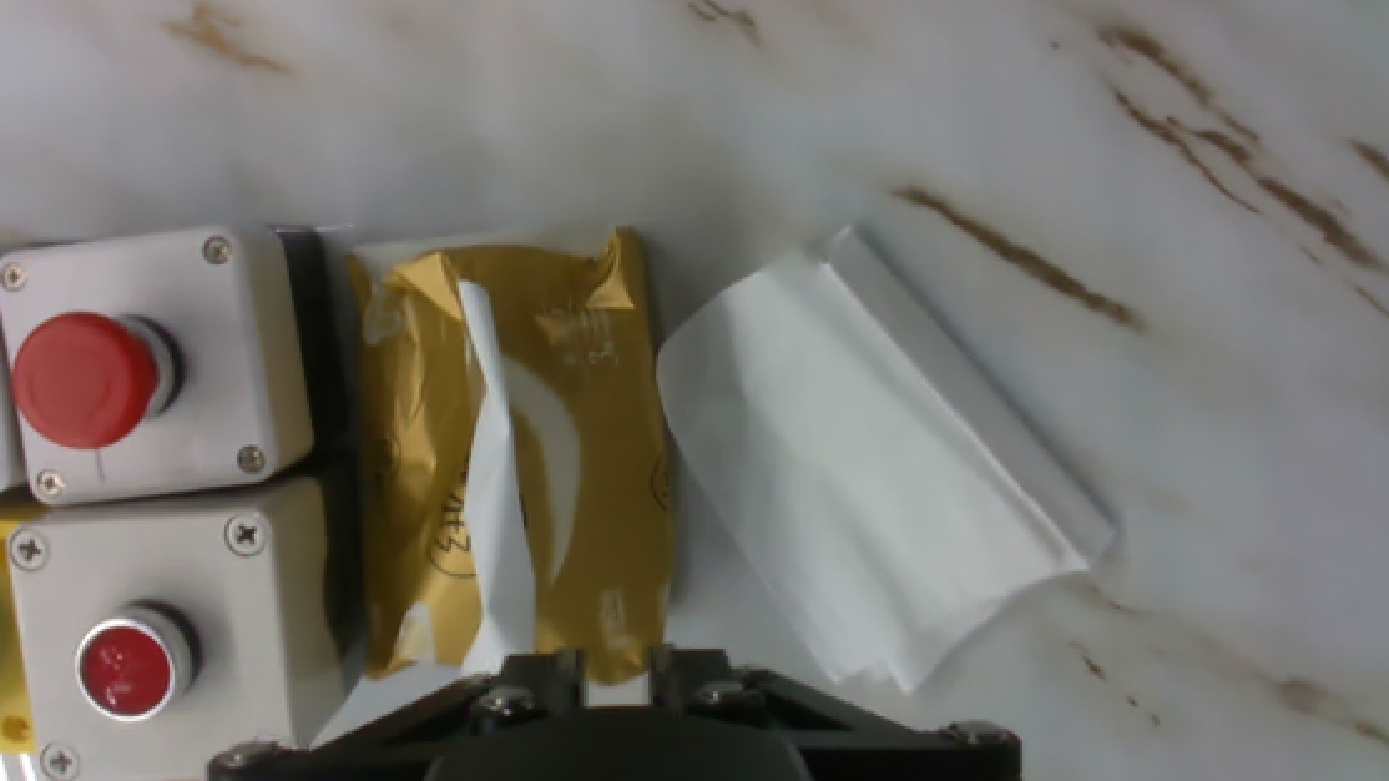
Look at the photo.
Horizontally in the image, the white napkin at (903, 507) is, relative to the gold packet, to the right.
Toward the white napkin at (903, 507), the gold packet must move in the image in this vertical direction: down.
